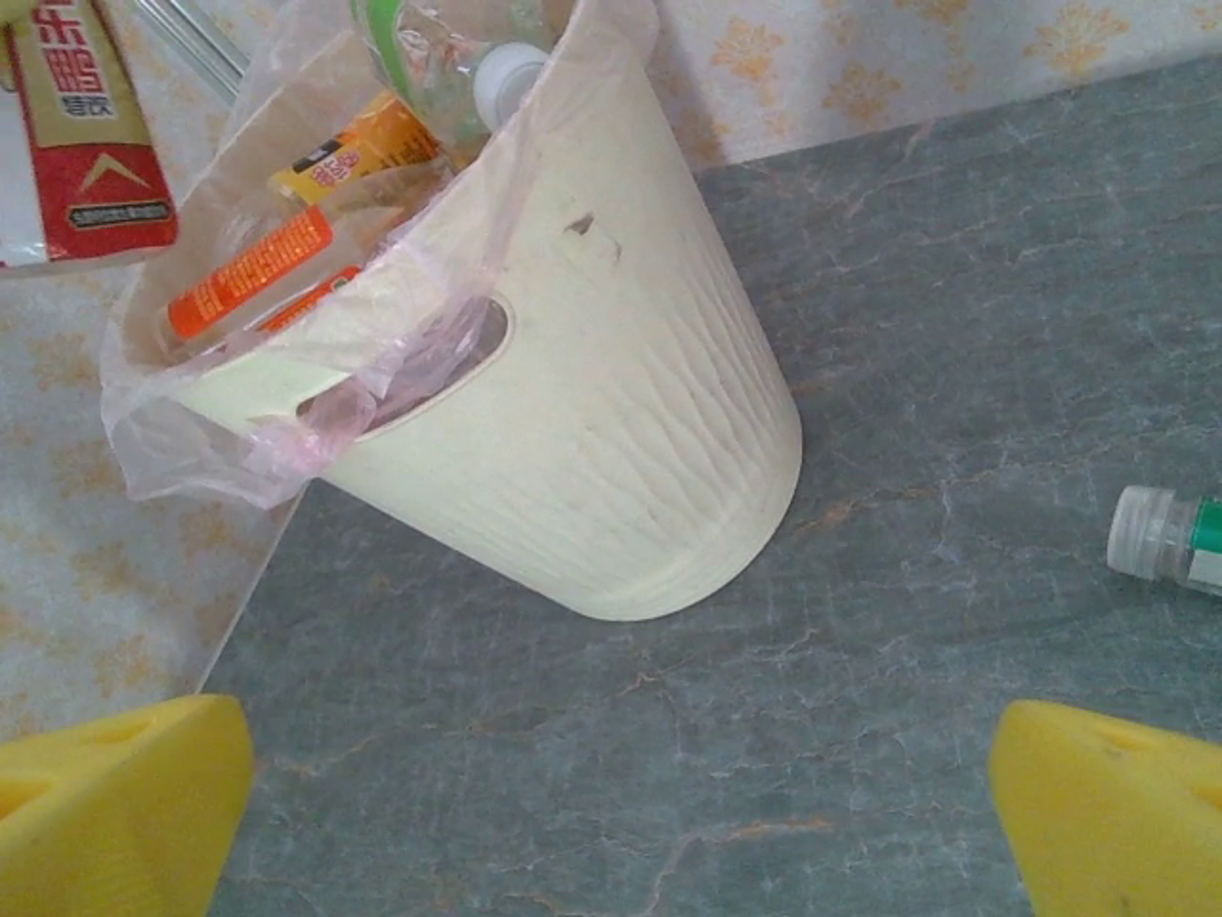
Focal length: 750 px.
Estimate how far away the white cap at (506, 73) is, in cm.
25.0
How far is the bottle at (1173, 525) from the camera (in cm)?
31.6
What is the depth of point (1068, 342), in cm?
42.4
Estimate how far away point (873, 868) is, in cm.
33.9
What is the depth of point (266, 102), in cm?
41.2
